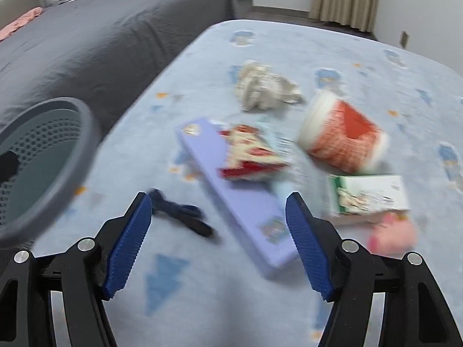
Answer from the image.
Operator: Please check if the crumpled paper wad's width goes beyond 4 cm.
[1] Yes [2] No
Robot: 1
Operator: Give me the direct distance from the red foil wrapper at pixel column 248, row 153 to the table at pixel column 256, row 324.
[1] 8 cm [2] 5 cm [3] 13 cm
Robot: 3
Operator: Using depth, how far is the paper cup at pixel column 342, row 137 from the long lilac box at pixel column 241, row 200?
[1] 6 cm [2] 11 cm
Robot: 2
